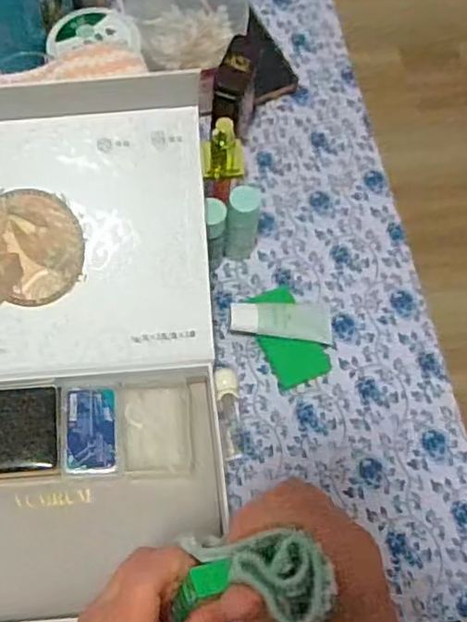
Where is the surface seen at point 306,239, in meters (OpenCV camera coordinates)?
(0.068, -0.064, 0.621)

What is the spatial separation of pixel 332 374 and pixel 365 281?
0.334 ft

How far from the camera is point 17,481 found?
1.553 ft

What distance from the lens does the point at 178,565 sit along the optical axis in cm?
26.1

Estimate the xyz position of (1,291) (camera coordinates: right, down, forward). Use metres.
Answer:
(-0.186, -0.015, 0.484)

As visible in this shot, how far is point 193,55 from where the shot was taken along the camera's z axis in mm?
644

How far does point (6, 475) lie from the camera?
47.3 cm

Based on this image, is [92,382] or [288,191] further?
[288,191]

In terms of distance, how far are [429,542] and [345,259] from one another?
268mm

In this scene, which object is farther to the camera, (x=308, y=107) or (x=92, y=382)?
(x=308, y=107)

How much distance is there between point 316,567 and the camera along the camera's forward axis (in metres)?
0.233

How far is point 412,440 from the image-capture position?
539mm

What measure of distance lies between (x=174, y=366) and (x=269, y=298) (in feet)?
0.425

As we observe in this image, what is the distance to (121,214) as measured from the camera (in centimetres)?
50.0

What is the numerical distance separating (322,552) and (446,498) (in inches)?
12.48

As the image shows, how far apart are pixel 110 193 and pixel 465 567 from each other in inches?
16.27

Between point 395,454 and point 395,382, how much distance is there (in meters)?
0.066

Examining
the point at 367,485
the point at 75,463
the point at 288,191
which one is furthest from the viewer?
the point at 288,191

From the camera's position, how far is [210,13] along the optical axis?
0.669 m

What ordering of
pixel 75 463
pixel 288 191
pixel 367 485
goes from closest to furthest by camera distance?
pixel 75 463, pixel 367 485, pixel 288 191

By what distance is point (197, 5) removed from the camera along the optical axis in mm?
673

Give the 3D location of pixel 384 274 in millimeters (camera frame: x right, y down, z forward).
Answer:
(139, -31, 612)

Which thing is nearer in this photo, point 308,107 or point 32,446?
point 32,446
